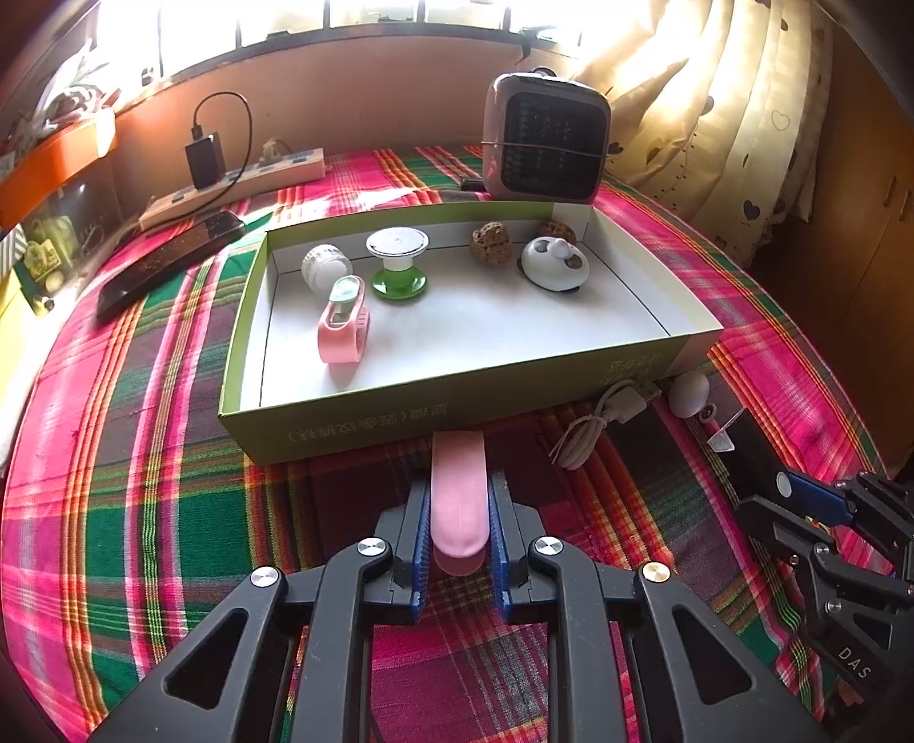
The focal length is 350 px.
The distance from the camera to the pink bar is 104 millimetres.
Seen from the camera, the green box lies at a depth of 123 millimetres.
From the green box at pixel [366, 426] to the pink bar at pixel [458, 492] it is 42 millimetres.
To fit around the pink bar, the fingers should spread 17 millimetres.
